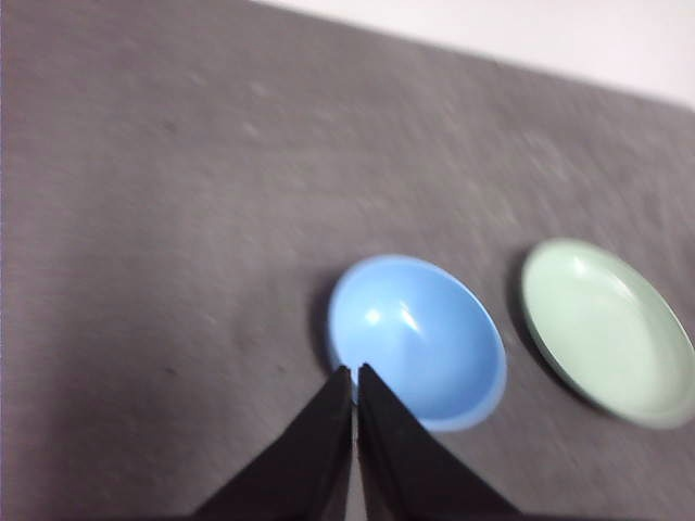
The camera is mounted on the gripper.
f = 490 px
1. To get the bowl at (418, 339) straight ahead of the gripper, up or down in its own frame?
Down.
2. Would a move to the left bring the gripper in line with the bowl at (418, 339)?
Nope.
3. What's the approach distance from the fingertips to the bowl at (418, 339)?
252 mm.
